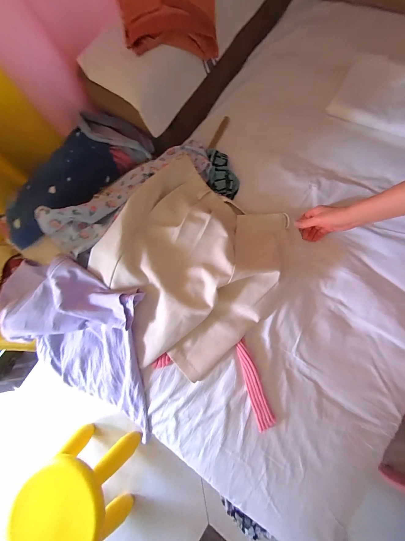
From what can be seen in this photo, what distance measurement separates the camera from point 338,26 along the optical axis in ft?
2.363

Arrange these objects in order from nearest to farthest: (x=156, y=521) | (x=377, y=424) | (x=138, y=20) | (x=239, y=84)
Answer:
(x=377, y=424) → (x=138, y=20) → (x=239, y=84) → (x=156, y=521)

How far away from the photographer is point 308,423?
0.454 m

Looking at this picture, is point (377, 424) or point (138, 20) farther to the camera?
point (138, 20)

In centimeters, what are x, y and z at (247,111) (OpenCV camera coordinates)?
(13.6, -47.8, 66.4)

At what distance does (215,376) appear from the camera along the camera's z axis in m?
0.479

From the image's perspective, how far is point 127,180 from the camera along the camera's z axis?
1.872ft

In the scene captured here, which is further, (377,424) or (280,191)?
(280,191)

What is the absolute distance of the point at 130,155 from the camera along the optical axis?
576 mm

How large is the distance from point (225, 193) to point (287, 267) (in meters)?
0.250

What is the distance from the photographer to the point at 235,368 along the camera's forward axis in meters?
0.475

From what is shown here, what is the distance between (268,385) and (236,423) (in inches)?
4.06

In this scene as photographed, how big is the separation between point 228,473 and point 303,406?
20.2cm

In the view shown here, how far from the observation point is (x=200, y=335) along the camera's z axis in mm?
490

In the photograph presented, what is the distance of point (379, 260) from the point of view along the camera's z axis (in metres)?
0.533

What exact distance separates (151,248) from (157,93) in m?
0.572

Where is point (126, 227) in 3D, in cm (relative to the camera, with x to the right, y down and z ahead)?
(-15.8, -9.1, 46.3)

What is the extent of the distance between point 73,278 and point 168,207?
0.859 ft

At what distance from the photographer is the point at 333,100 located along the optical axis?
639 millimetres

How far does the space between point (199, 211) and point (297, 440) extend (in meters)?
0.519

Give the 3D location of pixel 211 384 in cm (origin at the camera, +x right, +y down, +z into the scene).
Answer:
(2.0, 24.7, 47.8)

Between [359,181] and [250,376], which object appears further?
[359,181]

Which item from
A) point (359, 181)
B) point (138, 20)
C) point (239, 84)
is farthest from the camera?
point (239, 84)
